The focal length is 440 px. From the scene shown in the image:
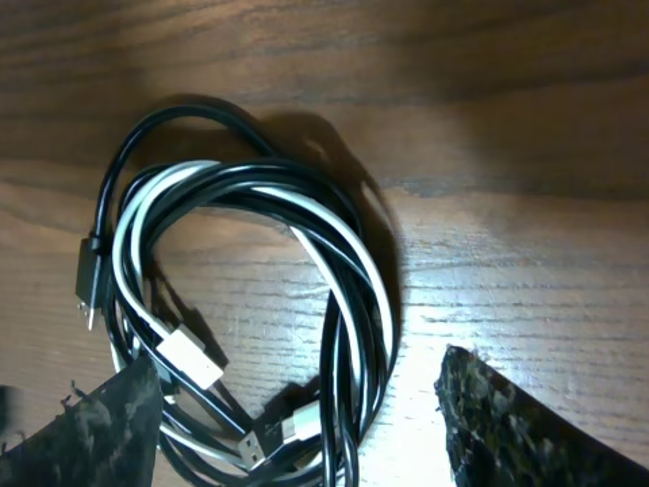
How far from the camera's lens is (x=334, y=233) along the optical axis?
0.421 ft

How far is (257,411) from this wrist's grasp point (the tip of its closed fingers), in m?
0.089

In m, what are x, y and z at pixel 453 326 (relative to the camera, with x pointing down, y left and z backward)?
(0.026, -0.040, -0.140)

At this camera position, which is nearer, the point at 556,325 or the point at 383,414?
the point at 556,325

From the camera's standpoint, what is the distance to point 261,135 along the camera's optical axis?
14.0 centimetres

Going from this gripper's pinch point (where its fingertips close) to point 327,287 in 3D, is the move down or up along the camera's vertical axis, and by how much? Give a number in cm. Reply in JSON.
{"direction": "up", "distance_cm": 2.0}

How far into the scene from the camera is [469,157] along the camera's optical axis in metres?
0.124

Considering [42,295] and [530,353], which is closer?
[530,353]

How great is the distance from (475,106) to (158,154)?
0.108 metres

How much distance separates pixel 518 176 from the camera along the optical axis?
0.400 feet

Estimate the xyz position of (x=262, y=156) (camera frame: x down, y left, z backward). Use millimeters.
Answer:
(-28, 20, -141)

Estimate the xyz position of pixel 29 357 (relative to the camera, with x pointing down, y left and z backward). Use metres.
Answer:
(0.060, 0.155, -0.217)

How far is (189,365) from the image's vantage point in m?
0.164

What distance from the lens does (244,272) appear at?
0.159 meters

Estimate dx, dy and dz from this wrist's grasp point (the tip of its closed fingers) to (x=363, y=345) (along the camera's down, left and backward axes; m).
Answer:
(-0.004, -0.019, -0.036)

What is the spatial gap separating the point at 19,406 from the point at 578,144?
11.33 inches

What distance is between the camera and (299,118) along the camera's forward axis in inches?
5.37

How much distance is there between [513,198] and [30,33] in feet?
0.601

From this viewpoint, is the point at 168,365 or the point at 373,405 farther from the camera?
the point at 168,365

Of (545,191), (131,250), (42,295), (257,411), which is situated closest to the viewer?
(545,191)

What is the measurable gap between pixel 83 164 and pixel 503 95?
0.153 meters

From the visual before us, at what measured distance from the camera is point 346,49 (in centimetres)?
12.6

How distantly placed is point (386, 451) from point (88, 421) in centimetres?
12.1

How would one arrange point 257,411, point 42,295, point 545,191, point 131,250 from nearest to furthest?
point 545,191 → point 131,250 → point 257,411 → point 42,295

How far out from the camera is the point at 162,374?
0.169m

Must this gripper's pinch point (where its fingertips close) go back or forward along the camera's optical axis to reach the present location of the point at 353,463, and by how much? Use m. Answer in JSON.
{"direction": "forward", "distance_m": 0.040}
